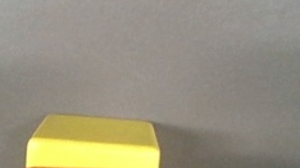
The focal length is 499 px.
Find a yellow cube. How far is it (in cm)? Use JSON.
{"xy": [92, 142], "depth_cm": 19.0}
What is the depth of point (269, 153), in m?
0.24
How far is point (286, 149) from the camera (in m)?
0.24
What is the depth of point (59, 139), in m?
0.19
